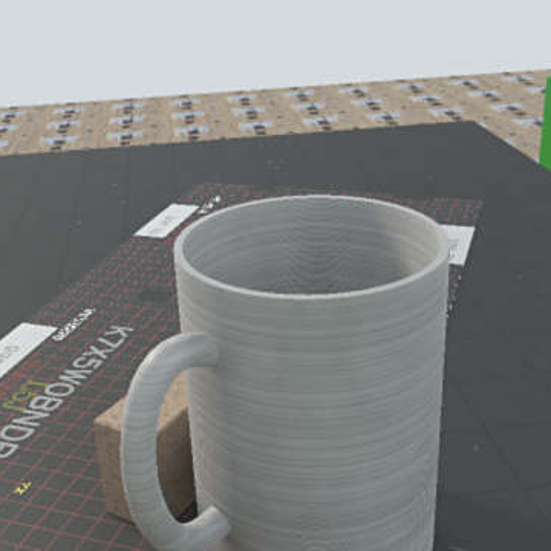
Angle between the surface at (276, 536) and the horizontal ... 90 degrees
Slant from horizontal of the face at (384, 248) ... 90 degrees
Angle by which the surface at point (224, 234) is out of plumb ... 0 degrees
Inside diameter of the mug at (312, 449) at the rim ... 8 centimeters
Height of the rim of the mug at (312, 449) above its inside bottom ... 10 centimeters
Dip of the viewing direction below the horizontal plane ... 24 degrees
